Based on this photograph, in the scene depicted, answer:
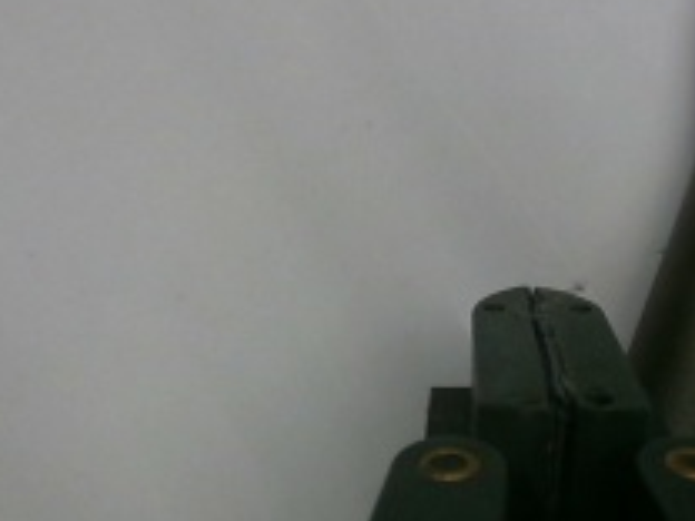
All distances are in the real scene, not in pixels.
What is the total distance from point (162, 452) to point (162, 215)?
0.127 feet

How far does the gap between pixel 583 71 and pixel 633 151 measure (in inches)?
0.73

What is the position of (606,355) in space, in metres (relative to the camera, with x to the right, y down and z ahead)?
(0.030, 0.011, 0.079)

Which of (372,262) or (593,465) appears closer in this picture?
(593,465)

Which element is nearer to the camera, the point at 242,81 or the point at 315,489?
the point at 315,489

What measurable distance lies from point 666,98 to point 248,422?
95 millimetres

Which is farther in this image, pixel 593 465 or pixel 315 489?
pixel 315 489

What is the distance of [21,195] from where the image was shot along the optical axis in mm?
129

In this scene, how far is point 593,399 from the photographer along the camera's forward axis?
73 millimetres

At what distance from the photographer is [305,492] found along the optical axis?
0.361 feet

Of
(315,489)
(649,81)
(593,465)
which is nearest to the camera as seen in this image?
(593,465)

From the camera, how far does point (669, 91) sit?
0.13m

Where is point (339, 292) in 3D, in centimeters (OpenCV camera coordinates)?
(-0.1, 0.5, 12.1)

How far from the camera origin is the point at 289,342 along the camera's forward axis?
11.8 cm

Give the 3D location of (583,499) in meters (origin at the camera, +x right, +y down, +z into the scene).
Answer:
(0.025, 0.025, 0.072)

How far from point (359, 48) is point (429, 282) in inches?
1.85

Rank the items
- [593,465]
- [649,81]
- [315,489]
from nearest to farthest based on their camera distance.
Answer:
[593,465] → [315,489] → [649,81]

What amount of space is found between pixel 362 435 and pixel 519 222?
0.04 metres

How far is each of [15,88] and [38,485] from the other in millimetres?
68

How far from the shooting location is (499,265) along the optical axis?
0.12 meters

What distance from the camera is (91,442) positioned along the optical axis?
0.12 metres

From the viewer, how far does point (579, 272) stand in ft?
0.40

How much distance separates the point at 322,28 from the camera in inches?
5.49
